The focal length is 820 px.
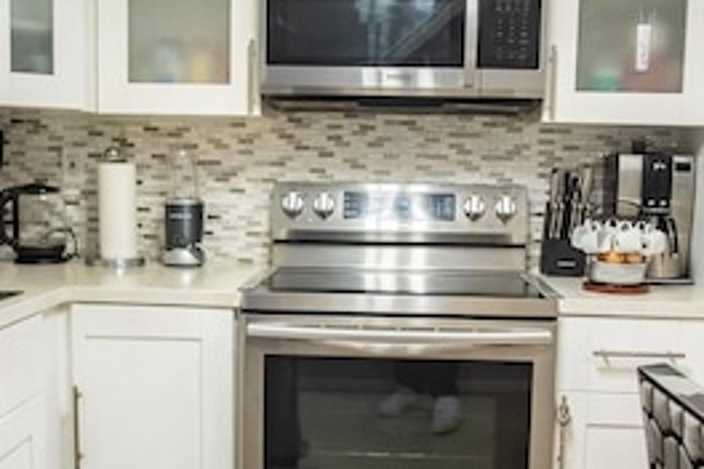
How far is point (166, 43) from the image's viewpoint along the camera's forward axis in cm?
229

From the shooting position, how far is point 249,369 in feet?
6.45

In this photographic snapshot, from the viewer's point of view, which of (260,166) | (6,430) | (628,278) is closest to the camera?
(6,430)

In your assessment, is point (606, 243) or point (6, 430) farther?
point (606, 243)

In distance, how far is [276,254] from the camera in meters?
2.45

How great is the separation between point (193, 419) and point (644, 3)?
5.22 ft

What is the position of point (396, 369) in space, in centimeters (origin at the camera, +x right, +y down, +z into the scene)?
(11, 32, 195)

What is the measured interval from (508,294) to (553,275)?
0.40 metres

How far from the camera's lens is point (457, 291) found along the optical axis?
6.71ft

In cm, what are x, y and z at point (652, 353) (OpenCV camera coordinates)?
(72, 29, 194)

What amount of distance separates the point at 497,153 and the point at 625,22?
513 mm

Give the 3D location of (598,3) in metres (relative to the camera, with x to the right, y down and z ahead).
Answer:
(0.66, -0.61, 2.19)

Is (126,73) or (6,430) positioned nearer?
(6,430)

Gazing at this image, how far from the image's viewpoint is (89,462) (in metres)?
2.06

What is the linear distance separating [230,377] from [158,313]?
23 cm

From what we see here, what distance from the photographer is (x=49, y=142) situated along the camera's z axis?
2.55m

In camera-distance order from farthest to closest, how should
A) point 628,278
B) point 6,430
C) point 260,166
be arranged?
point 260,166 > point 628,278 > point 6,430

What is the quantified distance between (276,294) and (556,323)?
2.20ft

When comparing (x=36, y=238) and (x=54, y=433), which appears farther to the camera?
(x=36, y=238)

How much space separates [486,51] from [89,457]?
1.43 meters

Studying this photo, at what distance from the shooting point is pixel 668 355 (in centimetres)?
194

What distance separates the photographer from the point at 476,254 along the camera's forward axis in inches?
94.9

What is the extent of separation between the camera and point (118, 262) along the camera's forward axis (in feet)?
7.77
